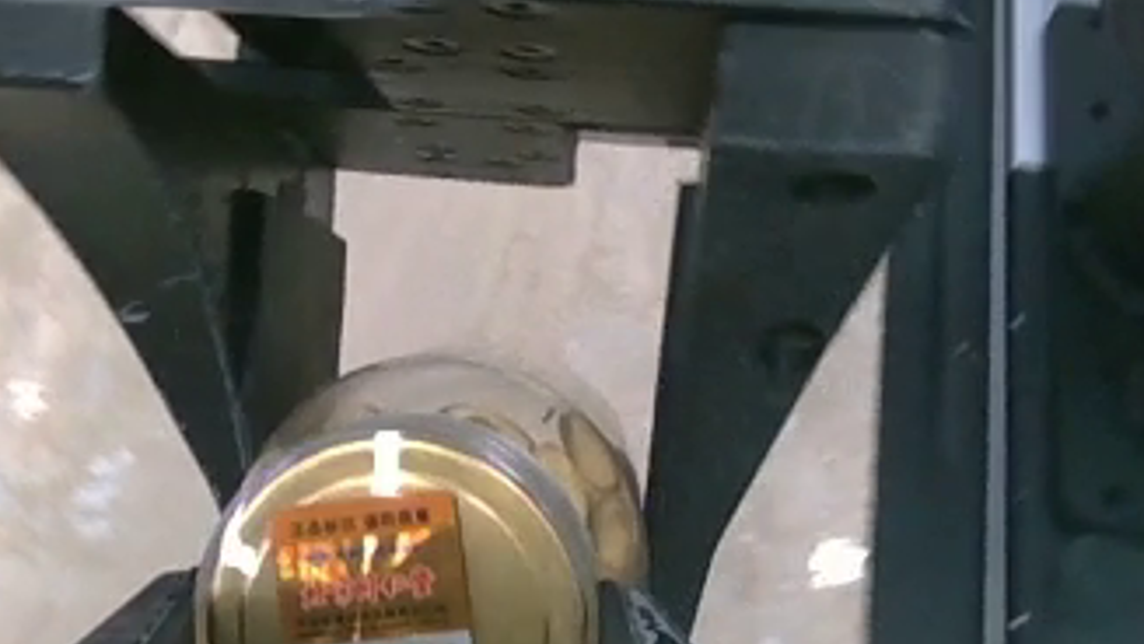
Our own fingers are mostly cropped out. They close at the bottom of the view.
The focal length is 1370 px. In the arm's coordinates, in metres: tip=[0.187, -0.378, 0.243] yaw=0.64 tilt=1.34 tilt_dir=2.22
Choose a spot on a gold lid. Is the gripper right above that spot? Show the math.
Gold lid: at (400, 593)
Going straight down, the gripper lands at: (405, 621)
Gap right in the picture ~ 0.001 m
Gap up in the picture ~ -0.004 m
Picture right, in the arm's axes = (cos(yaw), sin(yaw)) = (cos(0.64), sin(0.64)) = (0.802, 0.597)
Picture up, in the arm's axes = (-sin(yaw), cos(yaw)) = (-0.597, 0.802)
Move = gap right * picture right + gap up * picture up = 0.001 * (0.802, 0.597) + (-0.004) * (-0.597, 0.802) = (0.003, -0.003) m
Target = tip + move = (0.187, -0.378) + (0.003, -0.003) = (0.190, -0.381) m
Distance to move = sqrt(0.003**2 + (-0.003)**2) = 0.004 m
Lined up (within 0.02 m)? 0.004 < 0.02, so yes
